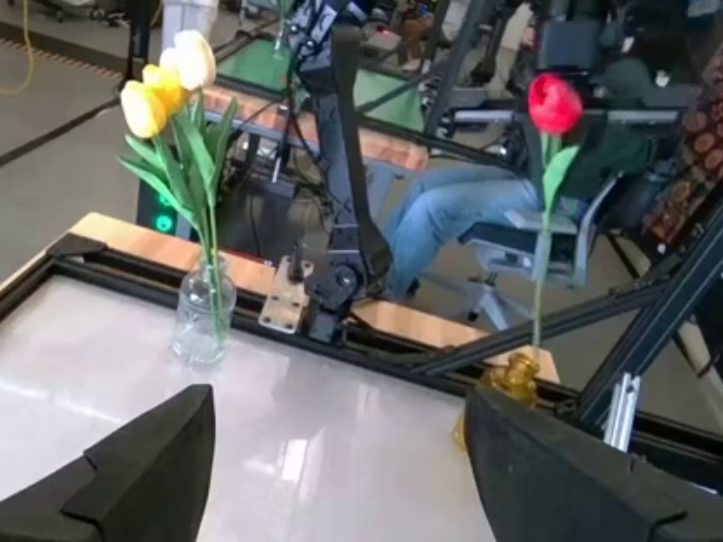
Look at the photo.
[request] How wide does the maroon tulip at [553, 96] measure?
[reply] For the maroon tulip at [553, 96], the width is 4.5 centimeters.
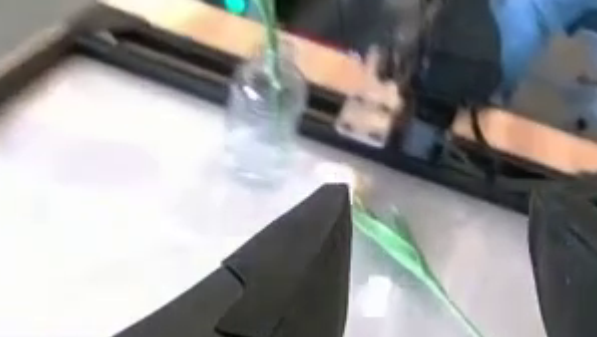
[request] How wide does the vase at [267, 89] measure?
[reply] For the vase at [267, 89], the width is 6.4 centimeters.
